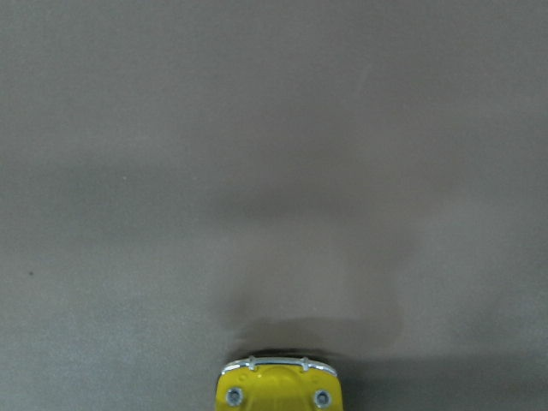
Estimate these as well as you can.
estimated depth of point (x=193, y=87) (inches) = 4.4
point (x=92, y=62) depth (inches) = 4.3
distance from camera to point (x=485, y=317) (inches) = 5.8
point (x=252, y=153) distance to camera (inches) = 4.7
distance from point (x=252, y=153) to point (x=358, y=111) (inches) = 1.3
estimated depth of point (x=33, y=231) (inches) = 5.3
point (x=358, y=111) camera distance (inches) = 4.5
point (x=231, y=229) to point (x=92, y=62) dist (inches) = 2.5
